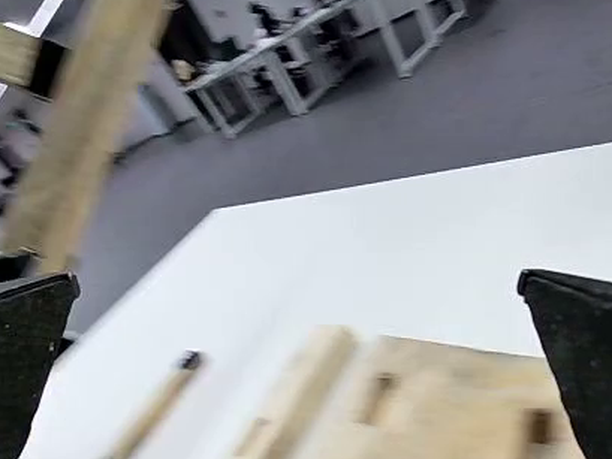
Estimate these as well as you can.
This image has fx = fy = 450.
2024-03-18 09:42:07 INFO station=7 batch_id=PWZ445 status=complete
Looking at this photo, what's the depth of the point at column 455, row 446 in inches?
9 inches
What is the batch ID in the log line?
PWZ445
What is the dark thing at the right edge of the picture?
It looks like one of the gripper's black fingers.
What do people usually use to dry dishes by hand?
A tea towel
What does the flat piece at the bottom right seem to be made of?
Light-coloured wood
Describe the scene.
A white tabletop holds several pale wooden pieces, blurred as if the camera is moving. Black gripper fingers show at both sides, and a grey floor with desks stretches out behind.
